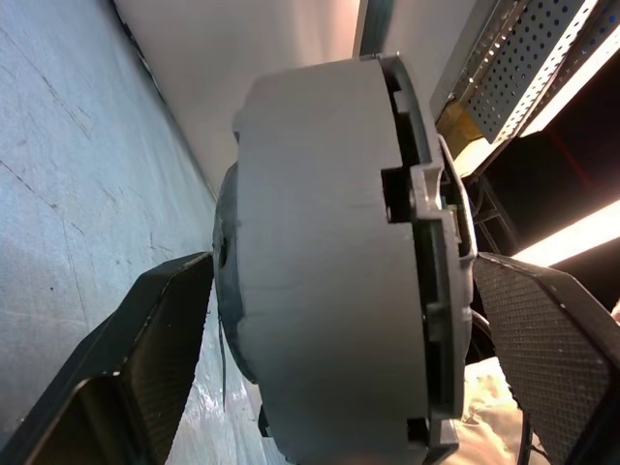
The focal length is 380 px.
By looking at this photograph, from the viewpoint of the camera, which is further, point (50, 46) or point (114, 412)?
point (50, 46)

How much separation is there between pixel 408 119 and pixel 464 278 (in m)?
0.033

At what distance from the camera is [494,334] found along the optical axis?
9.2cm

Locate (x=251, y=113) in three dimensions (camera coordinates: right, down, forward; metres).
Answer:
(-0.013, -0.026, 0.083)

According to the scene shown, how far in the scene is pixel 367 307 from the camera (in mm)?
65

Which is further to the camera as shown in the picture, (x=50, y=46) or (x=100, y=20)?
(x=100, y=20)

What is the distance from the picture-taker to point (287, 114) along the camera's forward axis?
8.0 centimetres

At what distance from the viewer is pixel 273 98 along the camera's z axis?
0.085 meters

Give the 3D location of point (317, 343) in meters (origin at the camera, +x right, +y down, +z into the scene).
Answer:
(0.001, 0.019, 0.067)

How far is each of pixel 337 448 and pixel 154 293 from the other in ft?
0.161

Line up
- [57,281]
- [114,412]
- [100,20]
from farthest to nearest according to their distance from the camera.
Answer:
[100,20] > [57,281] > [114,412]

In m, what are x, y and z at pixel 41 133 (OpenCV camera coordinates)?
(-0.130, -0.049, 0.181)

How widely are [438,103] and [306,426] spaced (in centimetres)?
71.9

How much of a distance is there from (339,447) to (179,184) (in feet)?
1.558

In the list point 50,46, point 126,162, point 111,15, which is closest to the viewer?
point 50,46

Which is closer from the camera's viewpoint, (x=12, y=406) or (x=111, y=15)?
(x=12, y=406)

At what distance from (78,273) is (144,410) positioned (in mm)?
126

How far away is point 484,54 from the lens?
22.73 inches

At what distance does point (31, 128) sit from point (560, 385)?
217 millimetres

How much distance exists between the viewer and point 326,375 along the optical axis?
68mm

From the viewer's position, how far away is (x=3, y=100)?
15.9 cm

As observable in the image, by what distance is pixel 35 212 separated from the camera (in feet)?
0.494

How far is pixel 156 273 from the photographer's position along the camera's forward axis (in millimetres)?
81
